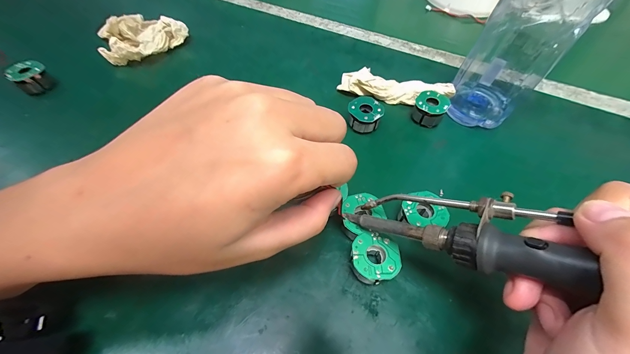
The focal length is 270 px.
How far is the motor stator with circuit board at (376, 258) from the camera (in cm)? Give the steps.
Endpoints: (373, 232), (373, 284)
Real size ≈ 3.5 cm
Size in pixels = 284 − 232 = 52 px
Depth = focal length × real size / size in pixels = 270 × 3.5 / 52 = 18.2 cm
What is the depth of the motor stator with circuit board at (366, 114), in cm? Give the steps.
Endpoints: (365, 95), (365, 133)
Real size ≈ 3.6 cm
Size in pixels = 133 − 95 = 38 px
Depth = focal length × real size / size in pixels = 270 × 3.6 / 38 = 25.6 cm
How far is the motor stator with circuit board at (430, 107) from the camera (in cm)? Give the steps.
Endpoints: (437, 92), (421, 125)
Real size ≈ 3.7 cm
Size in pixels = √((437 − 421)² + (125 − 92)²) = 37 px
Depth = focal length × real size / size in pixels = 270 × 3.7 / 37 = 27.0 cm
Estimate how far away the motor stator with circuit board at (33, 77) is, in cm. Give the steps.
Endpoints: (13, 63), (49, 90)
Real size ≈ 4.6 cm
Size in pixels = √((49 − 13)² + (90 − 63)²) = 45 px
Depth = focal length × real size / size in pixels = 270 × 4.6 / 45 = 27.6 cm
